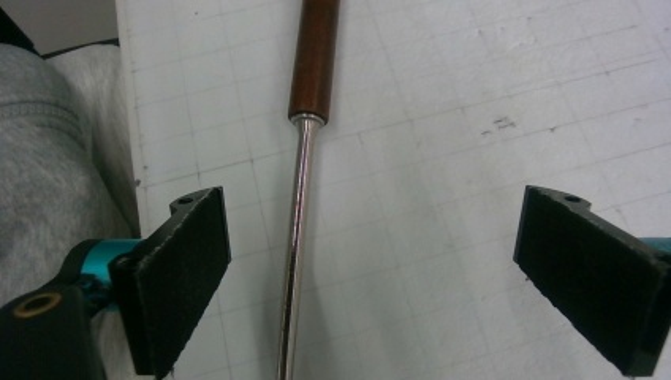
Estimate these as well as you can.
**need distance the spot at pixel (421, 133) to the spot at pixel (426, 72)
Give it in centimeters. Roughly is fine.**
3 cm

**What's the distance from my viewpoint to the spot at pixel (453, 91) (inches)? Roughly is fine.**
6 in

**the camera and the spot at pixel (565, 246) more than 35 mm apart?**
Yes

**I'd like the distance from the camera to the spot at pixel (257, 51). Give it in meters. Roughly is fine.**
0.16 m

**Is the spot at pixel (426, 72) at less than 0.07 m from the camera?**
No

